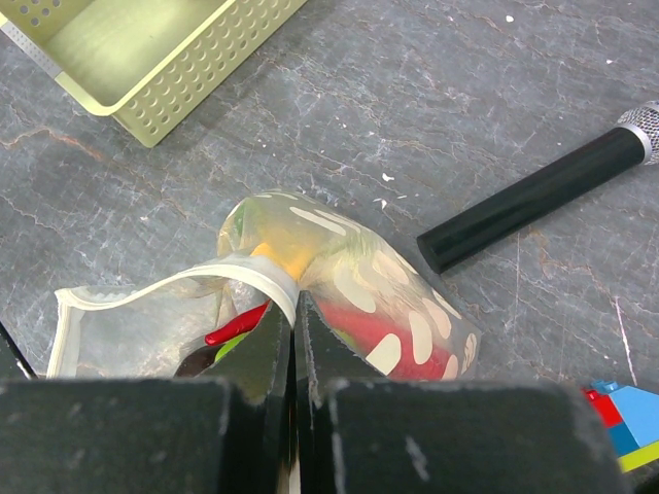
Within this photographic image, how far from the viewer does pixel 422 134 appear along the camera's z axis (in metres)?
0.414

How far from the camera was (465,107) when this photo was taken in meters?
0.419

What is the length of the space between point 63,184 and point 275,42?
25.2 cm

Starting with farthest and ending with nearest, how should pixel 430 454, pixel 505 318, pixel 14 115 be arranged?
pixel 14 115
pixel 505 318
pixel 430 454

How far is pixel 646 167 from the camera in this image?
40.0cm

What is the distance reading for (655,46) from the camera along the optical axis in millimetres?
427

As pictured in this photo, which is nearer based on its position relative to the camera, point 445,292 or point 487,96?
point 445,292

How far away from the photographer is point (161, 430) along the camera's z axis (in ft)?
0.101

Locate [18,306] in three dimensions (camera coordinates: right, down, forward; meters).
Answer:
(-0.287, 0.055, 0.388)

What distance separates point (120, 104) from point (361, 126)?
0.687 ft

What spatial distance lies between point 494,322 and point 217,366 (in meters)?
0.331

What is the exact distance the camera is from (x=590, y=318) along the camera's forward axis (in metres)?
0.371

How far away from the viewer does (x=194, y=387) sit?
0.033 m

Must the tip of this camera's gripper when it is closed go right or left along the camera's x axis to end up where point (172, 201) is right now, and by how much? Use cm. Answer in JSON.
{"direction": "left", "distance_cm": 13.5}

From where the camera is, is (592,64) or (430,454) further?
(592,64)

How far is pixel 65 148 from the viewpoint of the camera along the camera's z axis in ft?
1.392

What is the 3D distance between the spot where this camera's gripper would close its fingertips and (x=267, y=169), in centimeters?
28.1

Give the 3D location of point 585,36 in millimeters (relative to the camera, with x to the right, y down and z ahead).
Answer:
(239, -197, 432)

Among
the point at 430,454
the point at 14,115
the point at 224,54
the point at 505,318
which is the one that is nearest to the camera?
the point at 430,454

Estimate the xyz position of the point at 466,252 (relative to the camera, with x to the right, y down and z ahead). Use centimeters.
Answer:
(10.8, 0.5, 36.1)

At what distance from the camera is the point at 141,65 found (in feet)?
1.445

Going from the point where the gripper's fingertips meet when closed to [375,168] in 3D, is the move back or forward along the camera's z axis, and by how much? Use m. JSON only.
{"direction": "forward", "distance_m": 0.259}

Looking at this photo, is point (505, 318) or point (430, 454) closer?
point (430, 454)

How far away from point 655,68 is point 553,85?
9.0 cm

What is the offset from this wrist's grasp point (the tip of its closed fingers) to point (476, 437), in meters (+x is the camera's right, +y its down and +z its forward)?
(0.023, -0.004, -0.117)

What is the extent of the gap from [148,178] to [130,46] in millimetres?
150

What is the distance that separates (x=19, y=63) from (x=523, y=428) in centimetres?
58.2
